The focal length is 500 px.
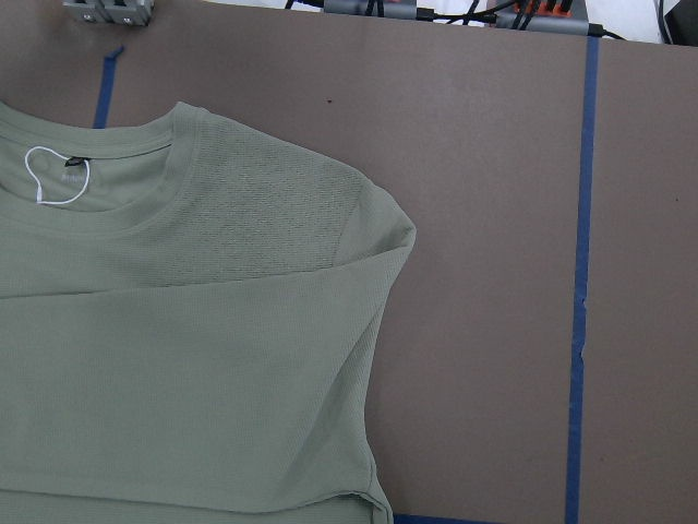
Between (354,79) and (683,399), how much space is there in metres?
0.362

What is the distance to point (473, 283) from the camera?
0.398 metres

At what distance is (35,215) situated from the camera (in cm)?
40.1

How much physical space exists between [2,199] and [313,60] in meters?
0.275

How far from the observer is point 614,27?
21.10 inches

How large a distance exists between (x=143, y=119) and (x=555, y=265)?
13.94 inches

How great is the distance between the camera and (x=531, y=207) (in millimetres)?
407

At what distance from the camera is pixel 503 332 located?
39.3 cm

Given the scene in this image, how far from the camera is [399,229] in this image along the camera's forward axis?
403 mm

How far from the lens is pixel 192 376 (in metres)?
0.385

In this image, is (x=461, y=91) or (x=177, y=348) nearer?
(x=177, y=348)

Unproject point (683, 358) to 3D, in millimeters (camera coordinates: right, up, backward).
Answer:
(259, -76, -390)

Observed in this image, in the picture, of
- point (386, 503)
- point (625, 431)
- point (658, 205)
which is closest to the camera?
point (386, 503)

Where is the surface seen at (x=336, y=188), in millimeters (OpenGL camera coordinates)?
(-11, 58, -407)

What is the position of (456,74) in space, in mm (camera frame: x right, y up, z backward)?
(89, 155, -422)

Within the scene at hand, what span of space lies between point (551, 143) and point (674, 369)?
0.201 m

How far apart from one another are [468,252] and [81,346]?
1.016ft

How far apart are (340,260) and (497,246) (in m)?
0.126

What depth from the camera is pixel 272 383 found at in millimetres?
385

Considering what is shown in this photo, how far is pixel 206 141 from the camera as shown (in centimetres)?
41.1

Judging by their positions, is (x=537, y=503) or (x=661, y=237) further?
(x=661, y=237)

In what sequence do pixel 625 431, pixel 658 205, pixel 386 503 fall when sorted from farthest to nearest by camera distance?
pixel 658 205, pixel 625 431, pixel 386 503
